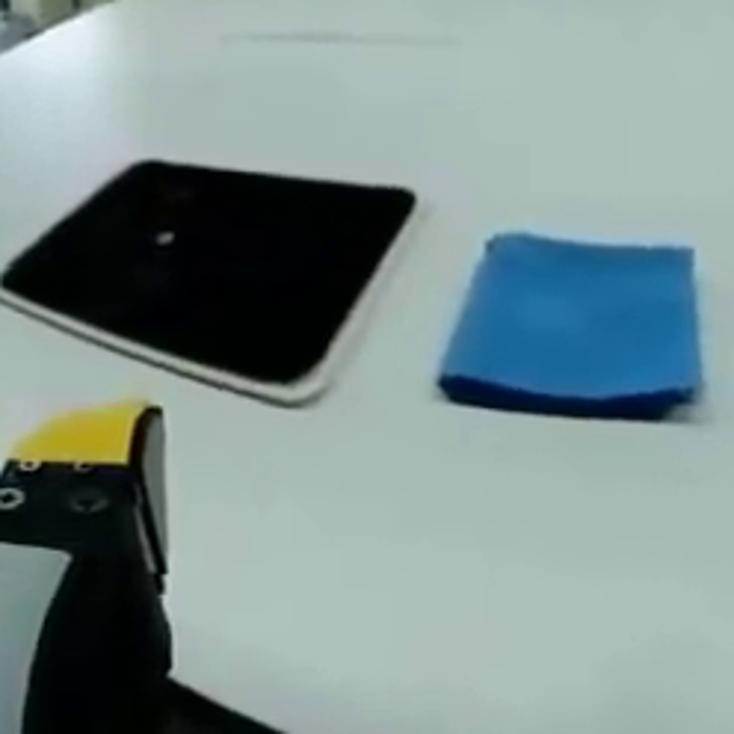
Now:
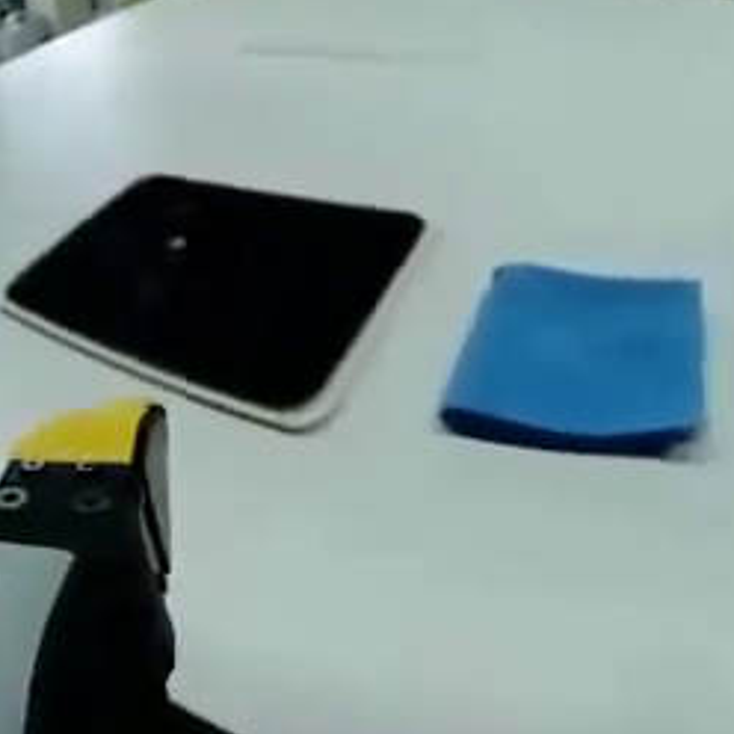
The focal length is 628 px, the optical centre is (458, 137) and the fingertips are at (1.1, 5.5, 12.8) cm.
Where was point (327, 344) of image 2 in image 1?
[322, 319]
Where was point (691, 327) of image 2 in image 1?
[684, 292]
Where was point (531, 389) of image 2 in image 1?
[527, 356]
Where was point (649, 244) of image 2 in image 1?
[639, 213]
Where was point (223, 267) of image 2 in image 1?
[217, 248]
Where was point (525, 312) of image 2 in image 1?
[519, 281]
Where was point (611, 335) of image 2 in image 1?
[606, 302]
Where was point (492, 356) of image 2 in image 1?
[488, 325]
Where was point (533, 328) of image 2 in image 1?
[528, 297]
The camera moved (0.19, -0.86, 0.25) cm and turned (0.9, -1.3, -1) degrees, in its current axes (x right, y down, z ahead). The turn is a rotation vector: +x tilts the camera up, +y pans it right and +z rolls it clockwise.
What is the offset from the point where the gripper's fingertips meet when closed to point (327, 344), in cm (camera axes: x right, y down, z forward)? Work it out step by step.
Same point in image 1: (322, 319)
Lens distortion: too large to triangulate
Depth ≈ 26.7 cm
Right of the camera ≈ -5.9 cm
Down from the camera ≈ 9.3 cm
Offset = (right, down, depth) - fingertips = (-5.9, 9.3, 26.7) - (1.1, 5.5, 12.8) = (-7.0, 3.8, 13.9) cm
Would the fingertips close on that exact spot? no
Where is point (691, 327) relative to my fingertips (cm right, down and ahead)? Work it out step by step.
Same point in image 1: (684, 292)
Lens distortion: too large to triangulate
Depth ≈ 24.9 cm
Right of the camera ≈ 10.0 cm
Down from the camera ≈ 8.2 cm
Offset = (right, down, depth) - fingertips = (10.0, 8.2, 24.9) - (1.1, 5.5, 12.8) = (8.9, 2.7, 12.1) cm
Would the fingertips close on that exact spot? no
